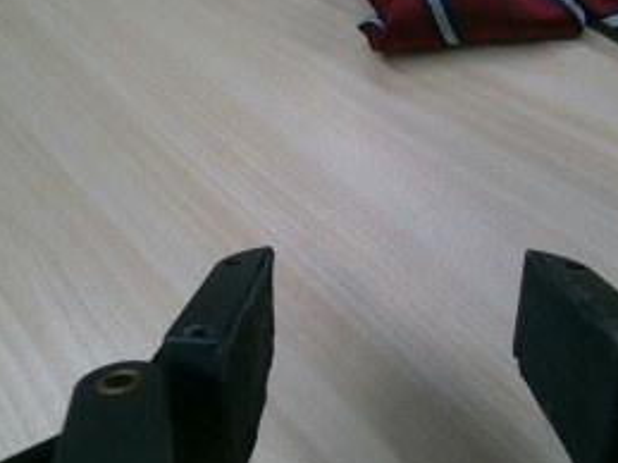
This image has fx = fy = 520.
Is the spot at (254, 332) more remote from the camera than the spot at (349, 459)?
a: No b: Yes
-> a
Depth to the spot at (170, 433), please.
a: 4 cm b: 9 cm c: 6 cm d: 13 cm
-> c
What's the range from the camera to the spot at (409, 454)?
a: 12 cm b: 25 cm
-> a
In the actual world, the spot at (349, 459) is how far from the spot at (127, 392)?
a: 3 cm b: 8 cm c: 5 cm
-> b
is the spot at (127, 392) nearer to camera compared to the spot at (17, 182)
a: Yes b: No
-> a
Let me check the distance from the spot at (409, 454) to the spot at (254, 332).
a: 6 cm b: 10 cm
-> a
